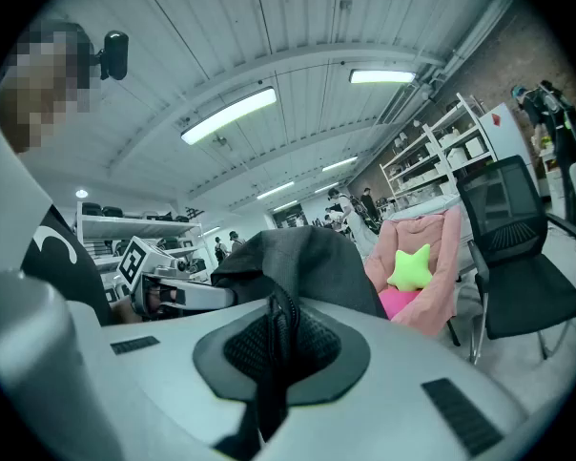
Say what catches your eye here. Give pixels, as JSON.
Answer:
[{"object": "seat", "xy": [438, 260]}, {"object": "backpack", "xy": [304, 260]}]

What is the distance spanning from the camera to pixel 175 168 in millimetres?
2158

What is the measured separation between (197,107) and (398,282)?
271.2 centimetres

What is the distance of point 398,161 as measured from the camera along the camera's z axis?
325.8 centimetres

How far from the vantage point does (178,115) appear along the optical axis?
1262 mm

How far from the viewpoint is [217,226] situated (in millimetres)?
5044

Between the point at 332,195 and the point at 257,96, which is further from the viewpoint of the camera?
the point at 332,195

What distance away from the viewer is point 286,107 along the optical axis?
1897 mm

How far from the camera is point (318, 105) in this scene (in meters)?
2.035

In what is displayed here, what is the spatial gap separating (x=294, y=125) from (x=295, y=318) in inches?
122.24

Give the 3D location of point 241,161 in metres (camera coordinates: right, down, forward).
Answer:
(-0.993, -1.476, 2.837)

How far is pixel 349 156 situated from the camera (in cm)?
454.7

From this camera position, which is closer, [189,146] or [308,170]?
[189,146]

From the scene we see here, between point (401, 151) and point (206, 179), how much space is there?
4958mm

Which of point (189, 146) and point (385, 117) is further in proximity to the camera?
point (385, 117)

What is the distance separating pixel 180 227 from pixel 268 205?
123.16 inches

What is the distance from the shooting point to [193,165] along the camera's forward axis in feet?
7.675

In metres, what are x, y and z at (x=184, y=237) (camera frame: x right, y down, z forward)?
(-2.058, 0.138, 2.506)
